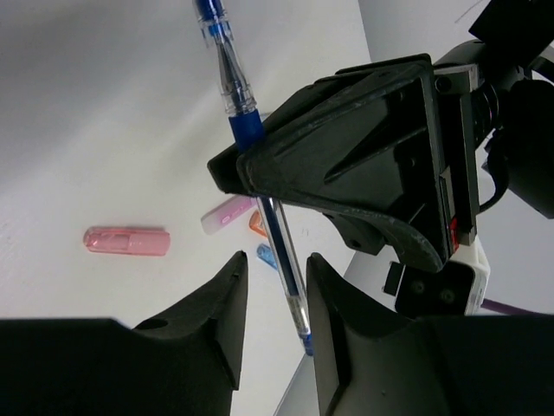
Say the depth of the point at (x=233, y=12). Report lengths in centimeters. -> It's 39 cm away.
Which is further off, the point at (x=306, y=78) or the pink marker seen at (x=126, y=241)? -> I think the point at (x=306, y=78).
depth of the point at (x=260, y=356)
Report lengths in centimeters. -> 57 cm or so.
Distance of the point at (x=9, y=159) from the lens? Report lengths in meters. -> Roughly 0.25 m from the viewpoint.
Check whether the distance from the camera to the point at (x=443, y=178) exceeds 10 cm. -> Yes.
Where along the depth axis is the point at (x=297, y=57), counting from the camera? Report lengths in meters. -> It's roughly 0.49 m from the lens.
